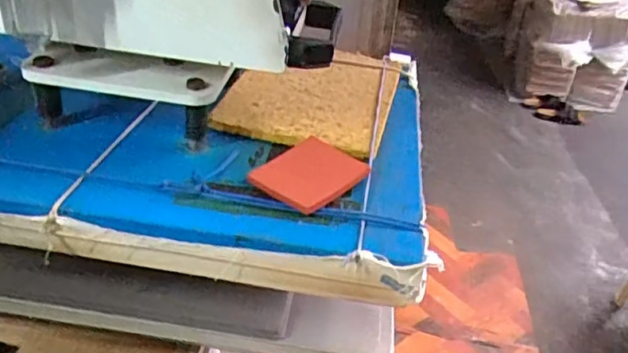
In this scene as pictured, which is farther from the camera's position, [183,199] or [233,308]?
[233,308]

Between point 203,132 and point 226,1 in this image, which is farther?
point 203,132

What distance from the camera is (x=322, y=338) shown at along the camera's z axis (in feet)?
1.863

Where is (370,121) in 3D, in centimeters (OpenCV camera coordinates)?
(6.3, -6.2, 64.6)

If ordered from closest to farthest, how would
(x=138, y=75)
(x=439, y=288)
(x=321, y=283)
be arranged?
(x=321, y=283), (x=138, y=75), (x=439, y=288)

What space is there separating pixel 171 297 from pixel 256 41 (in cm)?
26.3

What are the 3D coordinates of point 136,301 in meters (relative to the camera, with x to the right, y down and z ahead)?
(-0.176, 0.124, 0.572)

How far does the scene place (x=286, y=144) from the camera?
0.606 metres

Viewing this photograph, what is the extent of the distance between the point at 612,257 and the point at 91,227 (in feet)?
7.544

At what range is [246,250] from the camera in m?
0.482

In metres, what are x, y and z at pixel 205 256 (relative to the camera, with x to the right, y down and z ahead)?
(-0.092, 0.068, 0.489)

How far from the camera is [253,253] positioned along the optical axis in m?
0.482

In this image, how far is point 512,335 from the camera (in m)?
1.872

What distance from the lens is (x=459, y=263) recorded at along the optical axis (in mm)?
2158

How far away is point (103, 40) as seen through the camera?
52.4cm

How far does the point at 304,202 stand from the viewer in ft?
1.663

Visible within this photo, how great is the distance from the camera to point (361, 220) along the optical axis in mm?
502

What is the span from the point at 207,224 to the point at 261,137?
15.2 cm

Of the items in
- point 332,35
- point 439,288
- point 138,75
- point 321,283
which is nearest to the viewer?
point 321,283

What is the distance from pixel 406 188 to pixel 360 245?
105 millimetres

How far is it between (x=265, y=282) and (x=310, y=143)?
15.5 cm

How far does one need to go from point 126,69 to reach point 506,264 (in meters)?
1.914

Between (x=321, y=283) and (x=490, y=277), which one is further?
(x=490, y=277)
